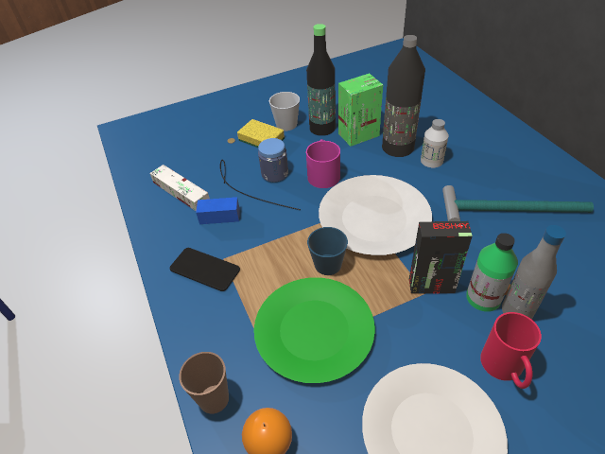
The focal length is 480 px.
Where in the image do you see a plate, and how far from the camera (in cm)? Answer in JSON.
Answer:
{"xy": [375, 213], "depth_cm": 115.2}

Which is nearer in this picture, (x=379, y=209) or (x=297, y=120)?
(x=379, y=209)

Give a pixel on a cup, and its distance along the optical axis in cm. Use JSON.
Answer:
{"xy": [204, 379], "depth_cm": 85.7}

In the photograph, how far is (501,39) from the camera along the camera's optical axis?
52.84 inches

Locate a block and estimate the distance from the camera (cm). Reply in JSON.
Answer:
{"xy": [217, 210], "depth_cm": 113.4}

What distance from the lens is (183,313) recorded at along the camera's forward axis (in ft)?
3.254

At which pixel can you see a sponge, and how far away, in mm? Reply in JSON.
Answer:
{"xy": [258, 132], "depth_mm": 1355}

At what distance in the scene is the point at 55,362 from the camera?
1.605 m

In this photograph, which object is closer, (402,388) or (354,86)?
(402,388)

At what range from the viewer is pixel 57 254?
6.352 ft

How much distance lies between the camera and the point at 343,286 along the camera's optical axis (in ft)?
3.271

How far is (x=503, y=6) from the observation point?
4.252ft

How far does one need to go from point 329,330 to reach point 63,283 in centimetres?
131.5

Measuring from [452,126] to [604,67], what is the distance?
0.391 metres

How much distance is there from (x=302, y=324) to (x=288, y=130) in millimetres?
659

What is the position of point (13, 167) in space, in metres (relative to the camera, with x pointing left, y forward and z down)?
(1.407, 2.342, -0.288)

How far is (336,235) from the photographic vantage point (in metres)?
1.033

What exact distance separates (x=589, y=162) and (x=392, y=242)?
1.893 ft

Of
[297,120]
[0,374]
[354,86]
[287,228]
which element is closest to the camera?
[287,228]

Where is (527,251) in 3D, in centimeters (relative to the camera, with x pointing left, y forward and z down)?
(-49.4, 105.4, 5.3)

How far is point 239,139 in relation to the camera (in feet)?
4.530
